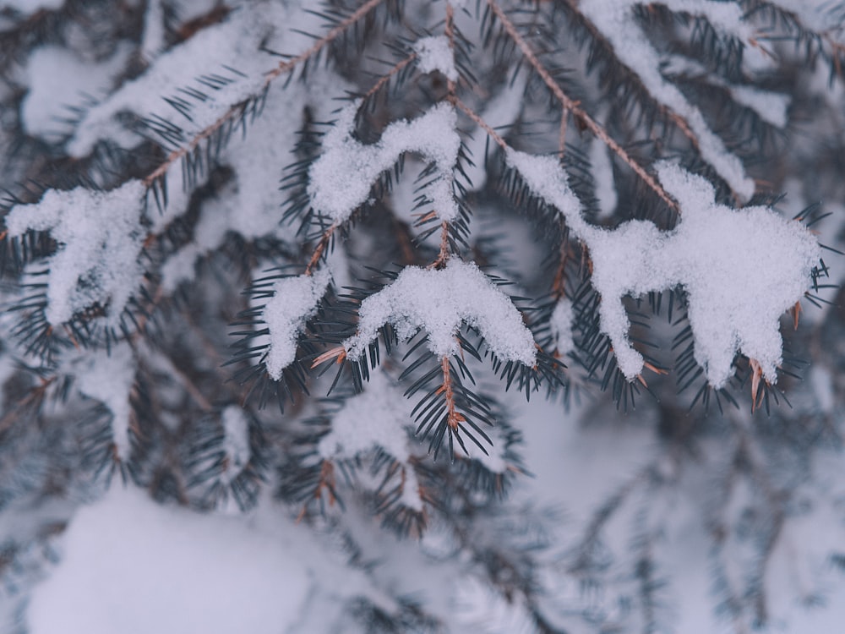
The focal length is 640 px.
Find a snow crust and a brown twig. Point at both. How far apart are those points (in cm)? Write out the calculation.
Snow crust: pixel (697, 262), depth ~ 32.1 cm
Brown twig: pixel (449, 396), depth ~ 29.9 cm
Offset across the image ~ 14.0 cm
Depth offset = 32.1 - 29.9 = 2.2 cm
Distance = sqrt(offset across the image**2 + depth offset**2) = sqrt(14.0**2 + 2.2**2) = 14.2 cm
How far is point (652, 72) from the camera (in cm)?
39.0
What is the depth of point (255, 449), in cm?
42.2
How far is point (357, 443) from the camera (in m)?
0.39
